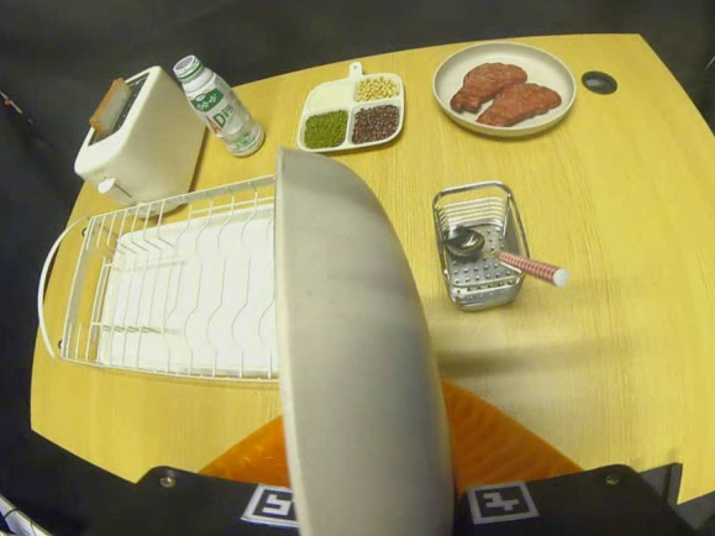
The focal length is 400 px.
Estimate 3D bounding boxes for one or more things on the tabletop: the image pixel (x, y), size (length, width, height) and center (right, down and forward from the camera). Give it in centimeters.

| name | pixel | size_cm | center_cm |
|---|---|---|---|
| metal wire basket | [480, 283] | [17.0, 8.2, 7.4] | [12.1, -3.6, 39.1] |

